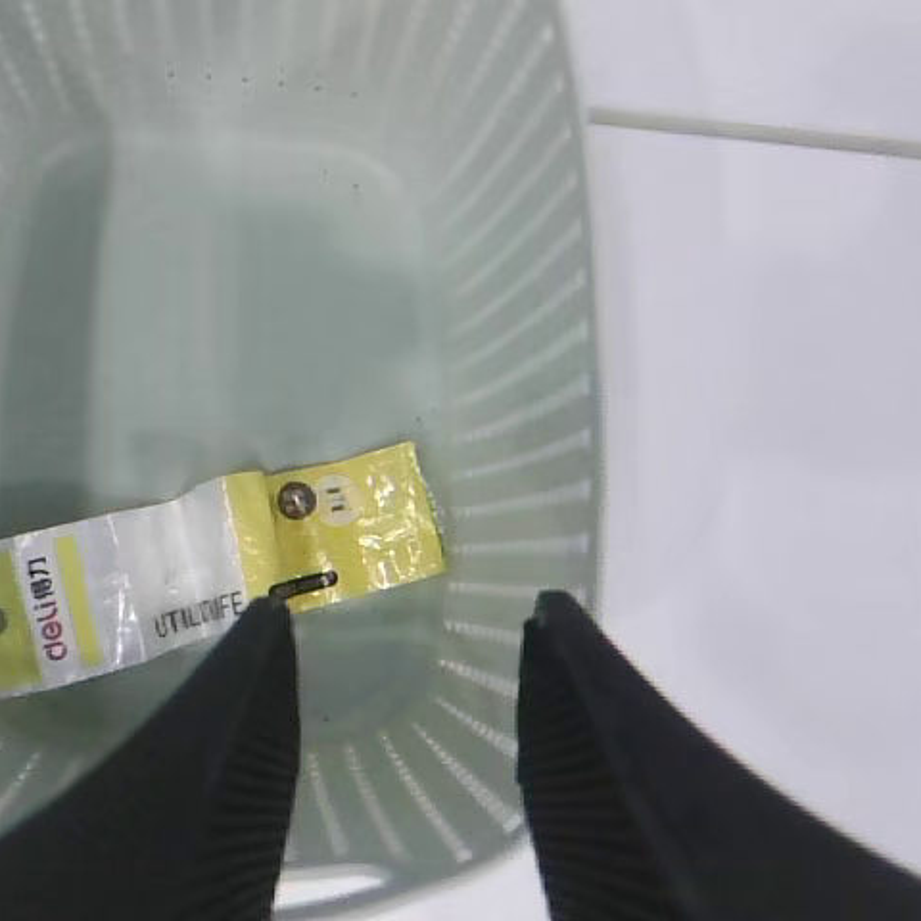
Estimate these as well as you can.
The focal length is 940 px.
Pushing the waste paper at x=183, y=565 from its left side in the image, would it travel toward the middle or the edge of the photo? the middle
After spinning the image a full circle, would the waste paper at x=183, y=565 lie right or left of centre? left
